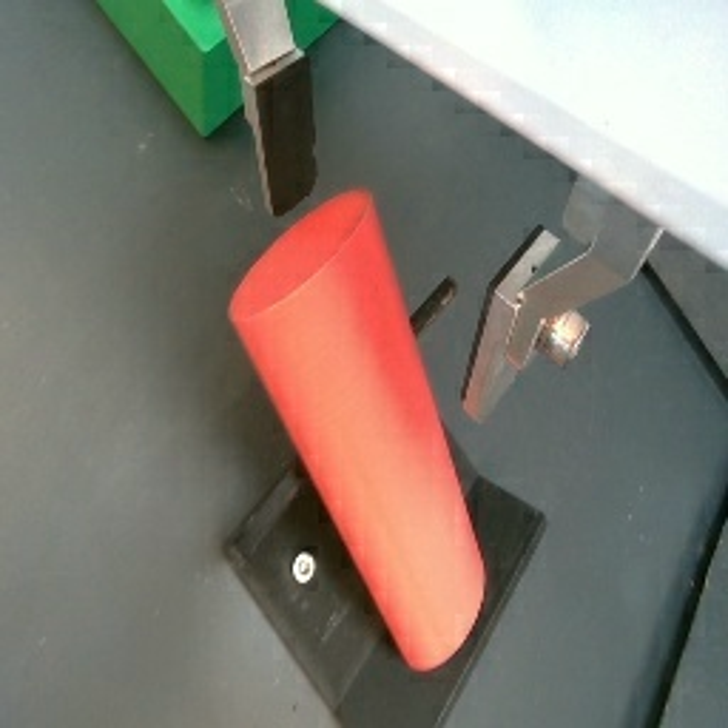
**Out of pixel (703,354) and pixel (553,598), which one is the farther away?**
pixel (703,354)

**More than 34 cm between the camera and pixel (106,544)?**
no

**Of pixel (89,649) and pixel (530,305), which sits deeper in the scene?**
pixel (89,649)

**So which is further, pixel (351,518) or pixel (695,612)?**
pixel (695,612)

